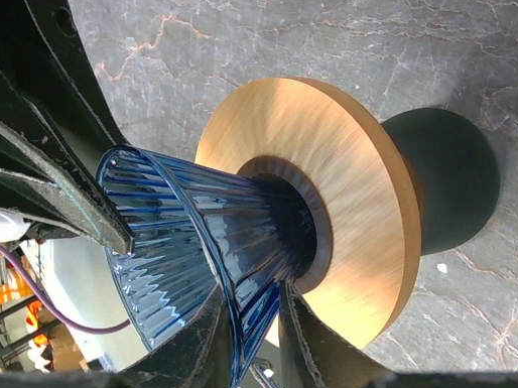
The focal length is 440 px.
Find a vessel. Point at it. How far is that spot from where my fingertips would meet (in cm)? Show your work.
Where the fingertips would meet: at (256, 291), depth ≈ 14.9 cm
Vessel: at (451, 179), depth ≈ 24.9 cm
Forward = object depth - fingertip depth = 24.9 - 14.9 = 10.0 cm
Right of the fingertips ≈ 11.1 cm
Down from the fingertips ≈ -5.2 cm
Straight-line distance = √(forward² + right² + down²) = √(10.0² + 11.1² + (-5.2)²) = 15.8 cm
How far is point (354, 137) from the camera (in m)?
0.146
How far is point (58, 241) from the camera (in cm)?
90.1
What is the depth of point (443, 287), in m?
0.294
